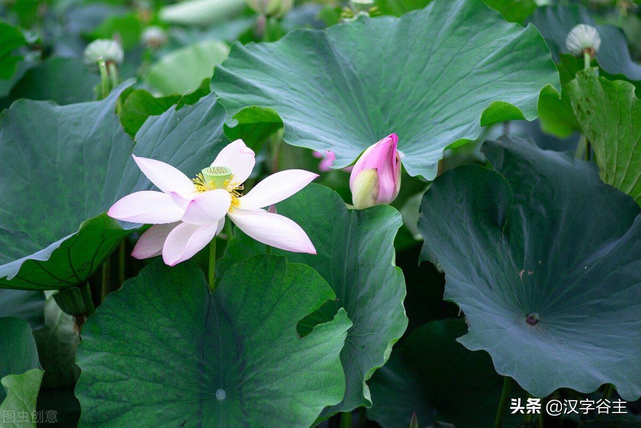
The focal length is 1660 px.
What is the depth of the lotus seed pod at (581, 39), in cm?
191.3
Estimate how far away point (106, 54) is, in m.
2.06
